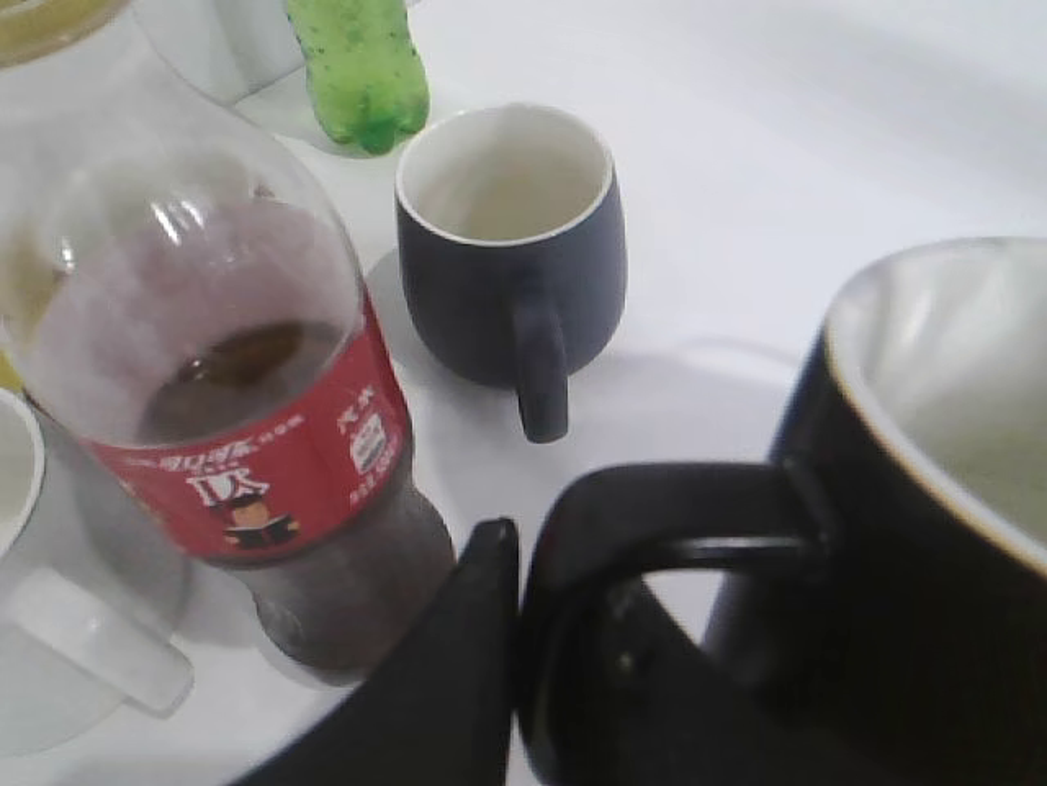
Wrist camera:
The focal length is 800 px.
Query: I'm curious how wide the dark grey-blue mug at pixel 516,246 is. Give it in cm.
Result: Around 8.3 cm, I'd say.
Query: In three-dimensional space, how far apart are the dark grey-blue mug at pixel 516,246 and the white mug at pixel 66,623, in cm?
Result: It's about 16.2 cm.
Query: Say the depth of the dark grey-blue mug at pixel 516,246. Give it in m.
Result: 0.257 m or so.
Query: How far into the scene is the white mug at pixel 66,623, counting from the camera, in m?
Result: 0.208 m, roughly.
